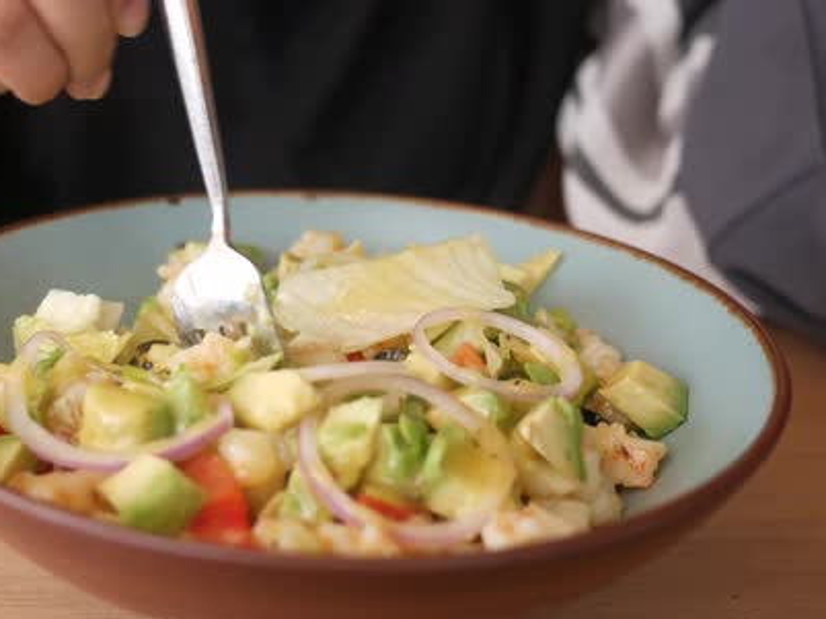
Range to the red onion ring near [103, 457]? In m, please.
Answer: The red onion ring near [103, 457] appears at a camera distance of 0.416 m.
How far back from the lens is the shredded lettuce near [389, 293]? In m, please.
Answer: Measured from the camera, the shredded lettuce near [389, 293] is 0.498 m away.
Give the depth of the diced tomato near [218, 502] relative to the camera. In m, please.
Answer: From the lens, the diced tomato near [218, 502] is about 0.405 m away.
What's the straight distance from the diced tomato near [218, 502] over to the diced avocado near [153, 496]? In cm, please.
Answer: A string stretched from the diced tomato near [218, 502] to the diced avocado near [153, 496] would measure 2.0 cm.
